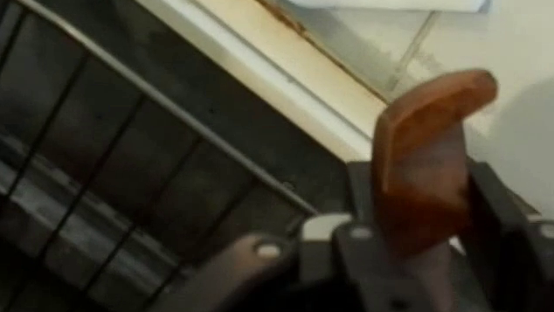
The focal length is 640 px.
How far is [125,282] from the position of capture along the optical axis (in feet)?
0.818

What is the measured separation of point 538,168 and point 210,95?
130 mm

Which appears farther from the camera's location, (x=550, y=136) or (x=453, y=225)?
(x=550, y=136)

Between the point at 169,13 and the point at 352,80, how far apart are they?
7.3cm

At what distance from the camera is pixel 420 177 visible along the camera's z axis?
154 millimetres

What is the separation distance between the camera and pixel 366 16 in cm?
23.4

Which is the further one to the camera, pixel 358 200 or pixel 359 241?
pixel 358 200

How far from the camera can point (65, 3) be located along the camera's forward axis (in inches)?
9.50

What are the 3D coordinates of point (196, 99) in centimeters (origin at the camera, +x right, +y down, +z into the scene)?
(-3.1, -2.2, 24.8)

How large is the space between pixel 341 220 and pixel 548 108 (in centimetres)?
12.9

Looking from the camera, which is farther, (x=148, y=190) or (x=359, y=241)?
(x=148, y=190)

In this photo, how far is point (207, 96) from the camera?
9.71 inches

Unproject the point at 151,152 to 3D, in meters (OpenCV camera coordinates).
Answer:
(-0.050, -0.002, 0.257)

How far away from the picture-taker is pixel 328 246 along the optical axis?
0.428ft

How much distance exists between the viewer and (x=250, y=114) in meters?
0.246

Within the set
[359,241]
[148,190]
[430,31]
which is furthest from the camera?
[148,190]

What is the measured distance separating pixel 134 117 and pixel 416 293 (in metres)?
0.171

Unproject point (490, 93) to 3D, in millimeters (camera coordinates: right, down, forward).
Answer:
(50, -15, 149)

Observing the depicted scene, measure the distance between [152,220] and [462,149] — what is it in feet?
0.506

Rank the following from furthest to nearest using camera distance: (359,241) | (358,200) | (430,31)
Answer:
1. (430,31)
2. (358,200)
3. (359,241)

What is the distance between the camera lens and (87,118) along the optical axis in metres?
0.257

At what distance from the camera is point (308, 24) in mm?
241

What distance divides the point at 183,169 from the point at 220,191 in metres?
0.017
